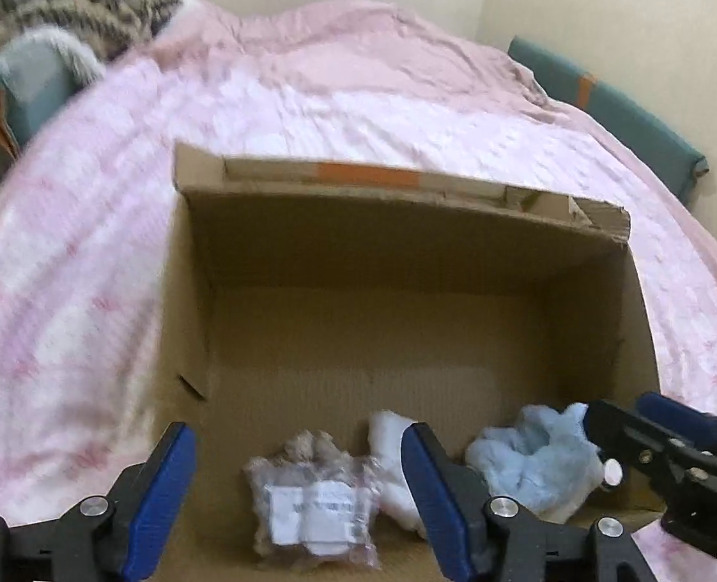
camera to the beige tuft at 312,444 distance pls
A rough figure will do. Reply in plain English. Estimated at 0.22 m.
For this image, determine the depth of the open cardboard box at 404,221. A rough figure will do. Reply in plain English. Its depth is about 0.21 m.
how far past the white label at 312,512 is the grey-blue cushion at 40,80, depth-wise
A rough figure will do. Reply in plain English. That's about 0.15 m.
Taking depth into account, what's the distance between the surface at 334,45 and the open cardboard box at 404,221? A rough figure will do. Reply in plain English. About 1.20 m.
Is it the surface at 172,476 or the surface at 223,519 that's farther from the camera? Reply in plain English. The surface at 223,519 is farther.
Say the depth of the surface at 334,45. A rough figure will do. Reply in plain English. It's 1.12 m away.
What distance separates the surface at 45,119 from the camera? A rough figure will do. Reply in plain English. Around 0.34 m.
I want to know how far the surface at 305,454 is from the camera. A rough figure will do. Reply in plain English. Maybe 0.21 m.
